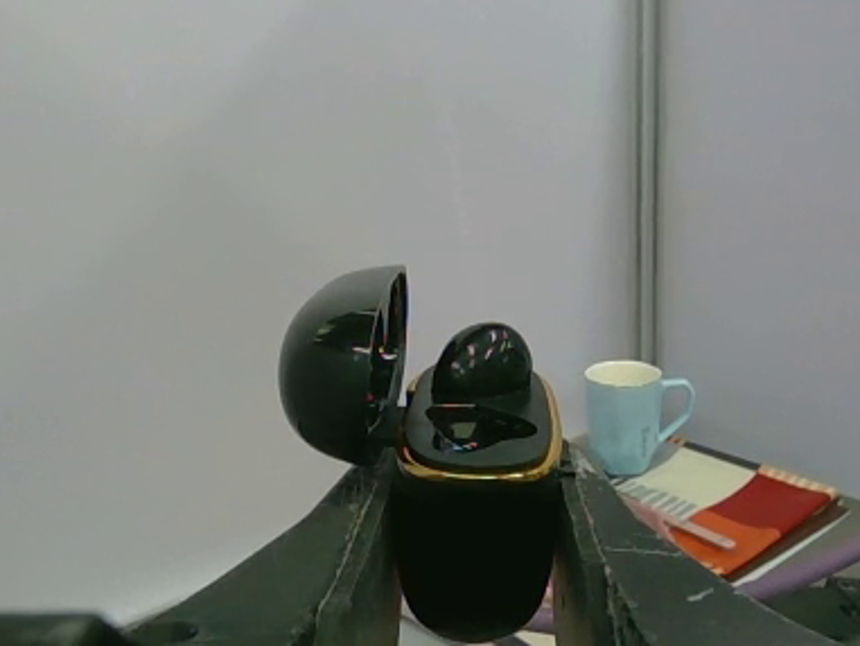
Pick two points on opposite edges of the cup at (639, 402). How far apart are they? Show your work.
Real size: about 12.2 cm
Opposite edges: (639, 362), (639, 473)
Size in pixels = 473 - 362 = 111 px
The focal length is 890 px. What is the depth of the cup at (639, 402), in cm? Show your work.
Depth = focal length * real size / size in pixels = 890 * 12.2 / 111 = 97.8 cm
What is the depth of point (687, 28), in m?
1.003
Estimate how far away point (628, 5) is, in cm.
102.9
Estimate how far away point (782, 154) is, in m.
0.942
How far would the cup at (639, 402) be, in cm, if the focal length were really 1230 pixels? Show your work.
Depth = focal length * real size / size in pixels = 1230 * 12.2 / 111 = 135.2 cm
